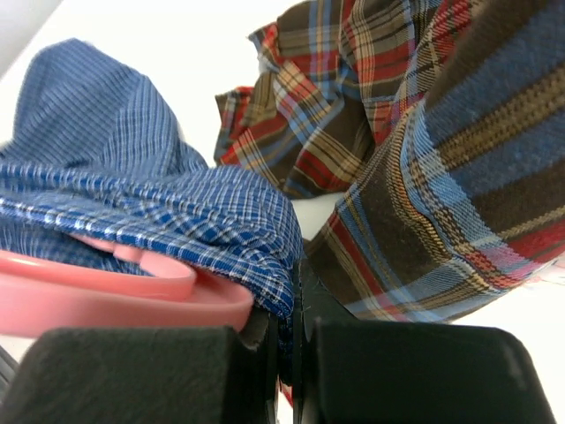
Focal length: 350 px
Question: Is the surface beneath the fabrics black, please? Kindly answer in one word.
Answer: No

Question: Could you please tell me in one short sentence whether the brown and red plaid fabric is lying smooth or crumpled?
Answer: The brown and red plaid fabric is crumpled.

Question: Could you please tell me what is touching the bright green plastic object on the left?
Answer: It's pink, not green; blue checked fabric touches it.

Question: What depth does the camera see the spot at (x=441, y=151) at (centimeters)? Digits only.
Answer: 8

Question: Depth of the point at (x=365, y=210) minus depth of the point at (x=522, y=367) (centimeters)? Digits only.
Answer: 11

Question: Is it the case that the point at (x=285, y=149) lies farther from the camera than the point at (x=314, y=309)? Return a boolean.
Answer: true

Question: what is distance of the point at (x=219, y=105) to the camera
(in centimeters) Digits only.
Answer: 38

